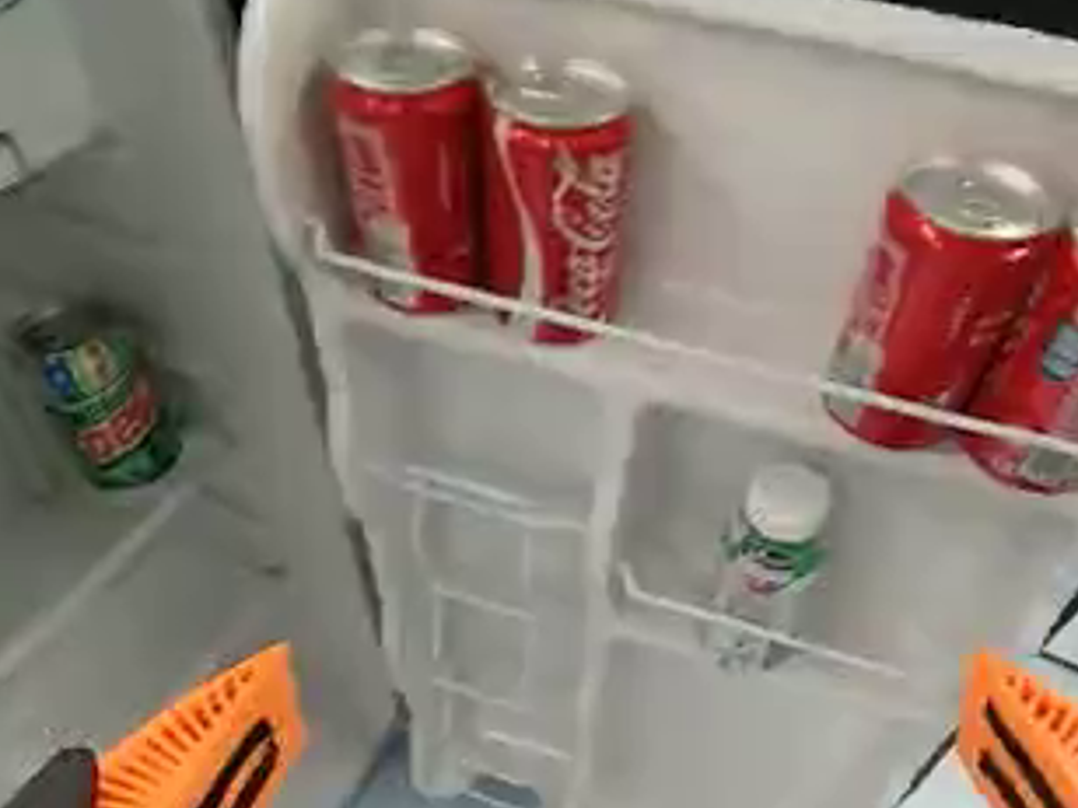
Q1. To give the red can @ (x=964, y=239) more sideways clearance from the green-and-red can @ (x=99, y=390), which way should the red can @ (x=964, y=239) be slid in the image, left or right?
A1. right

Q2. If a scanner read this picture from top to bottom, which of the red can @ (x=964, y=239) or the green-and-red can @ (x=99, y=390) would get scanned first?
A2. the red can

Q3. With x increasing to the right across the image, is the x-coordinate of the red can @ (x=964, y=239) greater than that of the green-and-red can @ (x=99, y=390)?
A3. yes

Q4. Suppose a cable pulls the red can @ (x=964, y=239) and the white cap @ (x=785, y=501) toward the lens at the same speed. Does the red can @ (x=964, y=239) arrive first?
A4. yes

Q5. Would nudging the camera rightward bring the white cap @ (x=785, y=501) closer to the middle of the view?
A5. yes

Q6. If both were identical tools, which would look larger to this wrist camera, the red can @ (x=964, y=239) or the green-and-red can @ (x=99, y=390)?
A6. the red can

